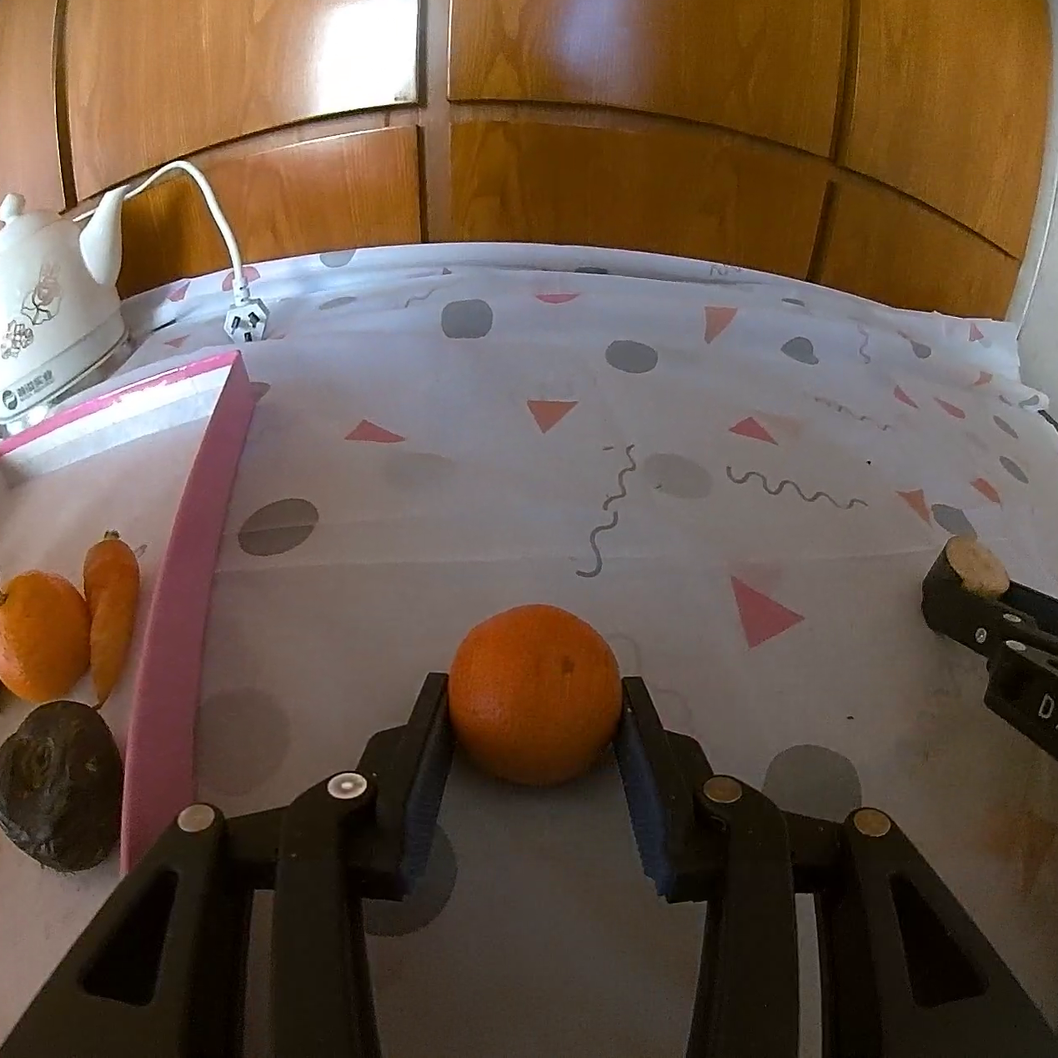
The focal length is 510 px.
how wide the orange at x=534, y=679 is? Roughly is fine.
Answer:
35 mm
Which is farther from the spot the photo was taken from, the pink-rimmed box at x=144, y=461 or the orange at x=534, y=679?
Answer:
the pink-rimmed box
